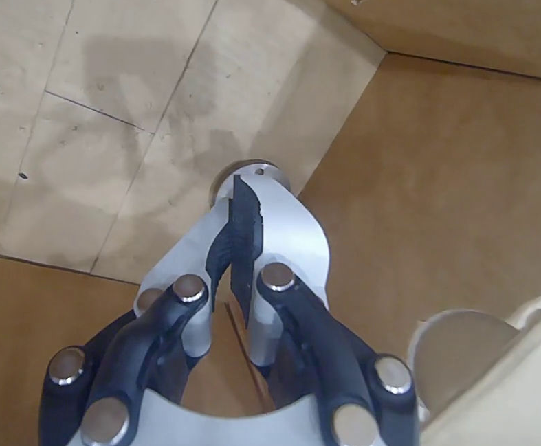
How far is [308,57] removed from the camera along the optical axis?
0.20 meters

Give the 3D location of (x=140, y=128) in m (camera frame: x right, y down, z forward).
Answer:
(-0.077, -0.055, 0.182)

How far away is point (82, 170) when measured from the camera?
182mm

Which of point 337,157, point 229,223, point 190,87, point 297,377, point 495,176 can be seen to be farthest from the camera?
point 337,157

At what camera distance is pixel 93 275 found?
22.4cm

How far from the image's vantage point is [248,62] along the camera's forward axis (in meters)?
0.19

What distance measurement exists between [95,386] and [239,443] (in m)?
0.03

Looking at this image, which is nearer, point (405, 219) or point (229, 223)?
point (229, 223)

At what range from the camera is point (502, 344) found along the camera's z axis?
0.13 metres

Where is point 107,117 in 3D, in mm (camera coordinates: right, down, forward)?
(-92, -59, 172)

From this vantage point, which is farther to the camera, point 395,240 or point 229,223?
point 395,240

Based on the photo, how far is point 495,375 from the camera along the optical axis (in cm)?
13.1

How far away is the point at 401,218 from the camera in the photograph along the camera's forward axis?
17.6cm

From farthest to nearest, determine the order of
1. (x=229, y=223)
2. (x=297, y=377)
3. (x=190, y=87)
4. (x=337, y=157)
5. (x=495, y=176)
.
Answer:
(x=337, y=157)
(x=190, y=87)
(x=495, y=176)
(x=229, y=223)
(x=297, y=377)

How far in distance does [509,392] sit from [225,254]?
119mm

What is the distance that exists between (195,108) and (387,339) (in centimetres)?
16.2

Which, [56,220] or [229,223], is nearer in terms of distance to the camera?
[229,223]

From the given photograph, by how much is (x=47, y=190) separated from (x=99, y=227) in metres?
0.04

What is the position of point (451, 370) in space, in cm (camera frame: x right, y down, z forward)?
(7.4, 6.1, 14.3)

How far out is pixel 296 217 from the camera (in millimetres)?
101

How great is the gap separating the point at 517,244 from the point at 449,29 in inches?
3.69

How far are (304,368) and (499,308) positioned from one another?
0.322 ft

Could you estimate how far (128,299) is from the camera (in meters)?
0.22
